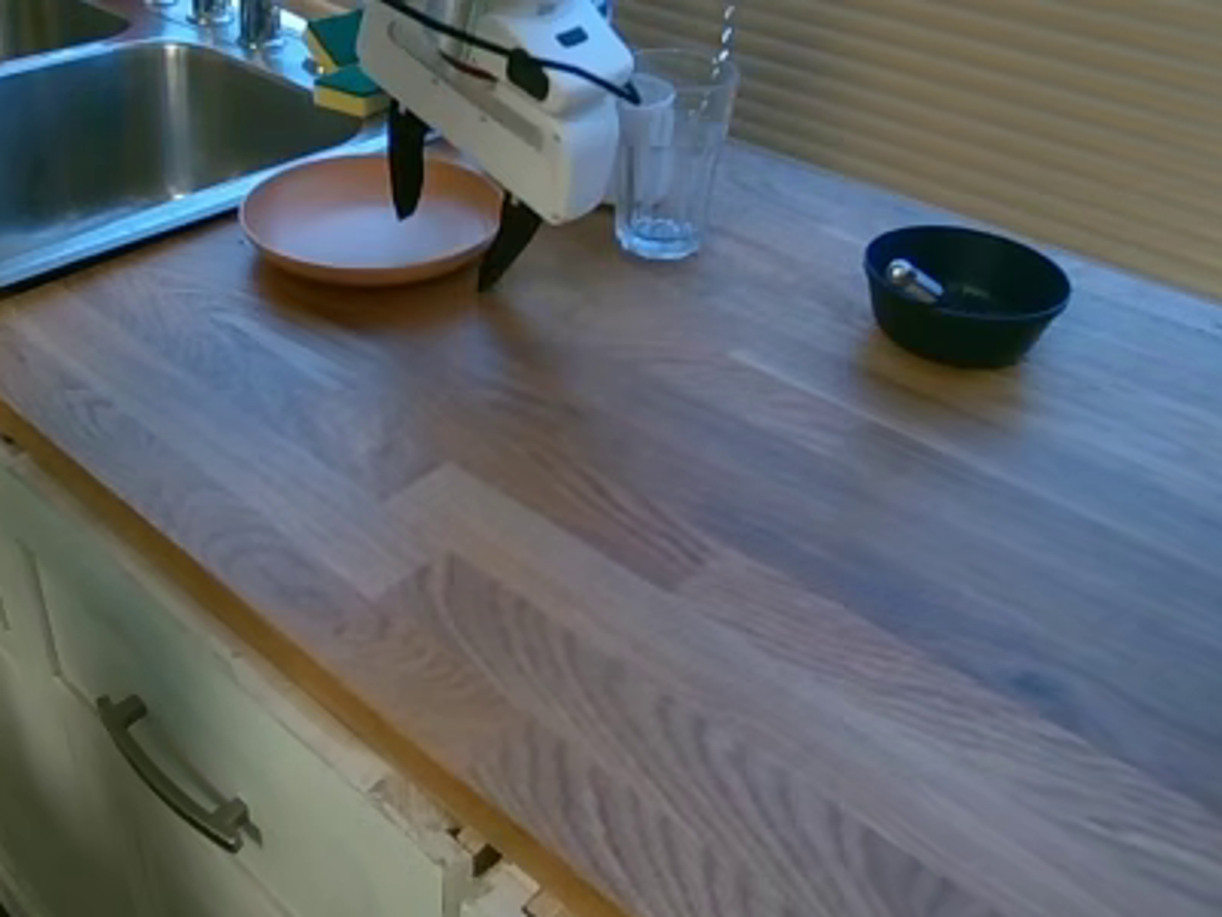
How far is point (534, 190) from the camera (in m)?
0.71
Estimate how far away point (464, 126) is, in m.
0.74
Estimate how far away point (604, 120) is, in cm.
67.9
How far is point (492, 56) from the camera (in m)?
0.67
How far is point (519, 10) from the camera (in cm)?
65.2
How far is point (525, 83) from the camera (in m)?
0.66
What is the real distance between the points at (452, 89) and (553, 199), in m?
0.10
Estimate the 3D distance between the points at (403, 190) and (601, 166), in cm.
17.9
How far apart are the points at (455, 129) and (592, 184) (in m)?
0.10
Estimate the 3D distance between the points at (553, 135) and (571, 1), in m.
0.07
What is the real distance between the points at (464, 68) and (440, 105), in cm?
5.3
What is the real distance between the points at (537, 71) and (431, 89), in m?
0.12
